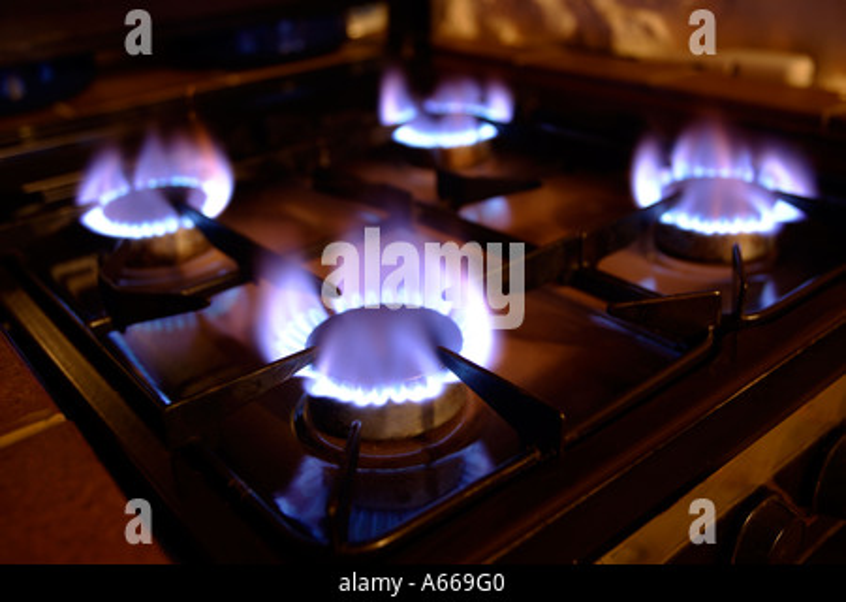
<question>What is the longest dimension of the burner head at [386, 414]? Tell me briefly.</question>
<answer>7.3cm or so.</answer>
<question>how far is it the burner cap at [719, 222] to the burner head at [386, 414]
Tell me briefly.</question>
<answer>It comes to 26.7cm.</answer>
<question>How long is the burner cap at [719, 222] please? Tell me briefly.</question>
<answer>It measures roughly 7.3cm.</answer>
